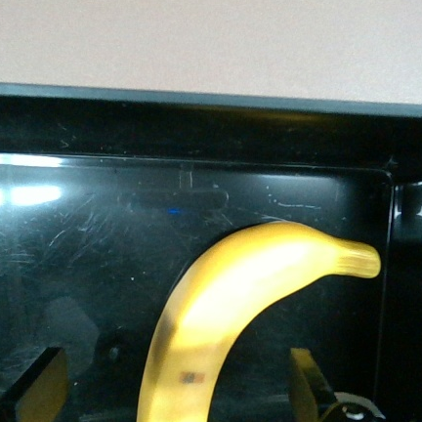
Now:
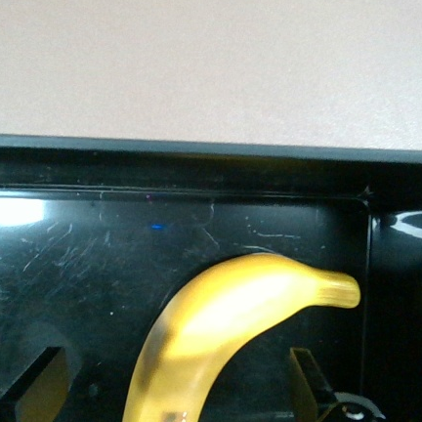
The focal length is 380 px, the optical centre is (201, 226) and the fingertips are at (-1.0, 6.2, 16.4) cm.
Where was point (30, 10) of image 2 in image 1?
out of view
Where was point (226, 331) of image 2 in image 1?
[243, 298]
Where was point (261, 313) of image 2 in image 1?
[278, 280]
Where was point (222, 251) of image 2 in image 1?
[242, 220]
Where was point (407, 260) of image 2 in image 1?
out of view
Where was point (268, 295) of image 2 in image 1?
[287, 262]
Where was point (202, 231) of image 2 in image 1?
[223, 199]
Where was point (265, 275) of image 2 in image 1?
[284, 243]
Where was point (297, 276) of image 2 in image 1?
[316, 245]
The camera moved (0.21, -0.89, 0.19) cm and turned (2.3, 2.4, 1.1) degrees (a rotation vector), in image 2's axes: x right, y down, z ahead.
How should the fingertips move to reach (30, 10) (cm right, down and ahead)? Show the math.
Match in image 1: out of view, so can't triangulate
Depth by eye ≈ 19.2 cm
Right of the camera ≈ -8.7 cm
Down from the camera ≈ -11.1 cm
From the fingertips = (right, down, depth) - fingertips = (-8.7, -11.1, 19.2) - (-1.0, 6.2, 16.4) = (-7.7, -17.3, 2.8) cm
Would closing now pinch that exact spot? no
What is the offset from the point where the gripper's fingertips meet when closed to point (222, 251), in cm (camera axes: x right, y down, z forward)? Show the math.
Match in image 1: (242, 220)
Lens distortion: small
Corrected for the turn = (242, 220) rotated by (-2.3, -2.4, -1.1) degrees = (226, 235)
Disparity in y = 235 - 251 = -16 px
Pixels from centre = 235 - 226 = 9 px
Depth = (focal length · move down - pixels from centre · move ahead) / disparity = (380 · (-0.89) - 9 · 0.19) / (-16) = (-338.2 - 1.71) / (-16) = -339.91 / (-16) = 21.2 cm
Right of the camera = (x - centre x) · depth / focal length = (222 - 201) · 21.2 / 380 = 1.2 cm
Down from the camera = (y - centre y) · depth / focal length = (251 - 226) · 21.2 / 380 = 1.4 cm
From the fingertips = (right, down, depth) - fingertips = (1.2, 1.4, 21.2) - (-1.0, 6.2, 16.4) = (2.2, -4.8, 4.8) cm
Would closing now pinch that exact spot? no
